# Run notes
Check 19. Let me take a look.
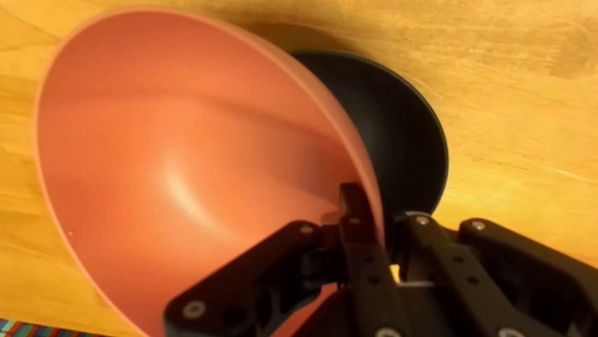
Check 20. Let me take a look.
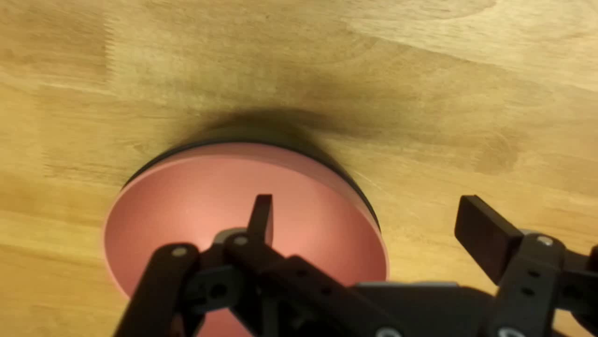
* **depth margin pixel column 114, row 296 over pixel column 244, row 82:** 10.0 cm
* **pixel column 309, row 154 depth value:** 22.0 cm
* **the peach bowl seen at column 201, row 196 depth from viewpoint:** 25.9 cm
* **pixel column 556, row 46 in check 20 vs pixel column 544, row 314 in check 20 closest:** pixel column 544, row 314 in check 20
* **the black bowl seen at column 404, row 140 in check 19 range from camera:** 24.5 cm
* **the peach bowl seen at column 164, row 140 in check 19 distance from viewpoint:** 20.2 cm
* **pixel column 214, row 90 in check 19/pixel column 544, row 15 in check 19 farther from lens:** pixel column 544, row 15 in check 19
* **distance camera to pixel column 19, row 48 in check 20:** 21.4 cm
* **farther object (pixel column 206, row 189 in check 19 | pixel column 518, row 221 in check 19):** pixel column 518, row 221 in check 19
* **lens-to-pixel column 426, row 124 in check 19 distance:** 22.4 cm
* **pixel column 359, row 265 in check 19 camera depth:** 9.4 cm
